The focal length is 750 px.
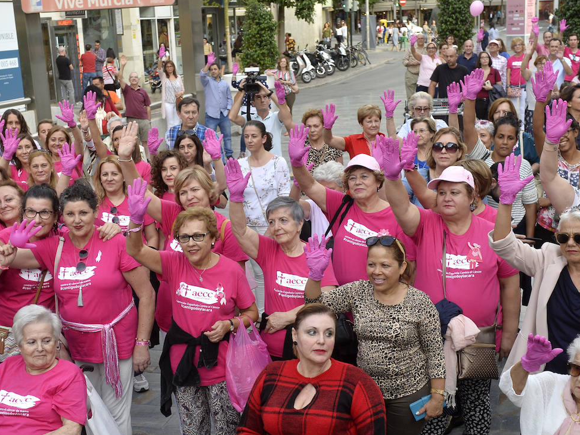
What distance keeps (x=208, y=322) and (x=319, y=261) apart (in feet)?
2.50

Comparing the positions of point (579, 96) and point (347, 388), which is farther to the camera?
point (579, 96)

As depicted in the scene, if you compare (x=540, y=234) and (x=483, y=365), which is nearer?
(x=483, y=365)

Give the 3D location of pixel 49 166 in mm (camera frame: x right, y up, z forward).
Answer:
(-2038, 431, 6280)

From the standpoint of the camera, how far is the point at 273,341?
450 centimetres

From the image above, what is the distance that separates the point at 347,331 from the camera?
4.03 metres

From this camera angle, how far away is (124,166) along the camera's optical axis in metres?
5.66

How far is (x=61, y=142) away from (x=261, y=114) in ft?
8.21

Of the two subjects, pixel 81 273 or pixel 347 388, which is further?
pixel 81 273

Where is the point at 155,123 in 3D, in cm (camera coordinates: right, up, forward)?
(-245, 171, 1359)

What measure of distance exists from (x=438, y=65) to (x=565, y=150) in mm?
5956

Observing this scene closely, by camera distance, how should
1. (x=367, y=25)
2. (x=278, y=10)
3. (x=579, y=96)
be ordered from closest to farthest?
(x=579, y=96)
(x=278, y=10)
(x=367, y=25)

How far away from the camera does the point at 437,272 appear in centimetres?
442

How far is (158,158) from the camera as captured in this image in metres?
5.91

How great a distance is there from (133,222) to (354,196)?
4.69 ft

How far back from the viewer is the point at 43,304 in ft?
15.3

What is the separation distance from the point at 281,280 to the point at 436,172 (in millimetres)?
1850

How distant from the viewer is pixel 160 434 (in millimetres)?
5266

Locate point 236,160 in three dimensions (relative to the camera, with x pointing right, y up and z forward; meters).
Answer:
(-0.37, 0.40, 5.19)

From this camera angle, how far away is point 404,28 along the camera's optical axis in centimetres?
4924

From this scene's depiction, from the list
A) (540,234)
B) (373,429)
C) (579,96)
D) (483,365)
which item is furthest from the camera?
(579,96)

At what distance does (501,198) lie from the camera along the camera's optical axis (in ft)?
13.6

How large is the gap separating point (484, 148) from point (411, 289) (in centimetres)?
286
